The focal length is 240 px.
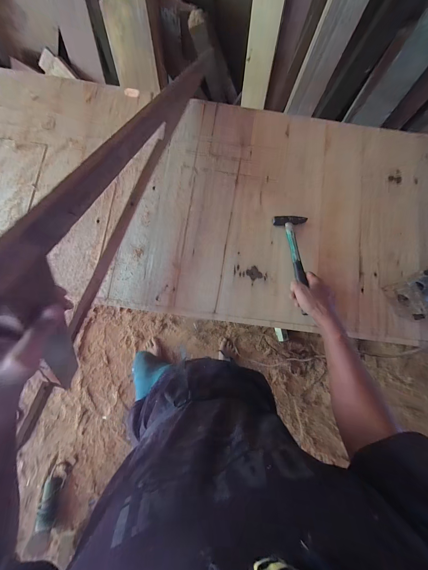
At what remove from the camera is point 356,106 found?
1.165 meters

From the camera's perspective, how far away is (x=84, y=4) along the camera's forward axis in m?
0.921

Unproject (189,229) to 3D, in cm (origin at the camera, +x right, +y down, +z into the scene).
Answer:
(-6.4, -14.3, 62.5)

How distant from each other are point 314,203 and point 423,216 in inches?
11.72

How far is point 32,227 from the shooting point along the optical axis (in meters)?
0.227

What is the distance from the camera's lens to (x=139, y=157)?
0.636m

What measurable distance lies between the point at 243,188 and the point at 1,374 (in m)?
0.615

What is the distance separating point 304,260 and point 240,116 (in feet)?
1.454

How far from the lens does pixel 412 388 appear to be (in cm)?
127.7

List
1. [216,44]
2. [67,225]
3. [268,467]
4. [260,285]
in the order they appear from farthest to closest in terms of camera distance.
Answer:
[216,44]
[260,285]
[67,225]
[268,467]

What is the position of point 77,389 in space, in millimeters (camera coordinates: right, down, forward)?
(-683, 525, 1209)

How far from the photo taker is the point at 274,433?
293mm

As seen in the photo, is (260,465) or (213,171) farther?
(213,171)

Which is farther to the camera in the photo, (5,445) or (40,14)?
(40,14)

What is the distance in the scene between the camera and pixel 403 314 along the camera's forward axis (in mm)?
594

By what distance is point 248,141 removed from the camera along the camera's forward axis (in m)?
0.666

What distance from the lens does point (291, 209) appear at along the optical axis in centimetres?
64.7

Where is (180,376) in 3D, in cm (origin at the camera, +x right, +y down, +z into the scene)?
(-7.2, 19.4, 51.0)

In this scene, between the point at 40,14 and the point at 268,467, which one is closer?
the point at 268,467

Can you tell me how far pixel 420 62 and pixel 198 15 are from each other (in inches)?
31.44

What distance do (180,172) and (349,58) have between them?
1004 millimetres

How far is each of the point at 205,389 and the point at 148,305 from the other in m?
0.257

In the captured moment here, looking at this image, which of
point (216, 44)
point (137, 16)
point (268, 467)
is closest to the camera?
point (268, 467)
